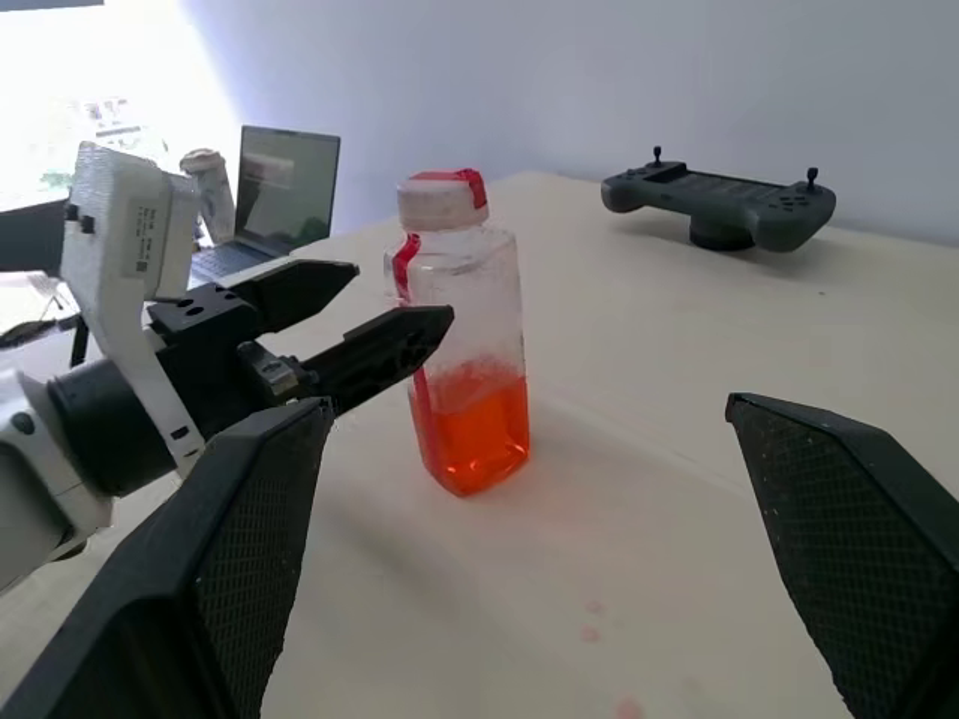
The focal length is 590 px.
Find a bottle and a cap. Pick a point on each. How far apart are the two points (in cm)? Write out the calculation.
Bottle: at (454, 261), depth ~ 26.6 cm
Cap: at (441, 201), depth ~ 26.4 cm
Gap in the image plane ~ 2.7 cm
Depth gap = 26.6 - 26.4 = 0.2 cm
Total distance = sqrt(gap in the image plane**2 + depth gap**2) = sqrt(2.7**2 + 0.2**2) = 2.7 cm
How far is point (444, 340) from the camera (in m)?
0.27
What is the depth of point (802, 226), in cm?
46.6
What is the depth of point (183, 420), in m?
0.20
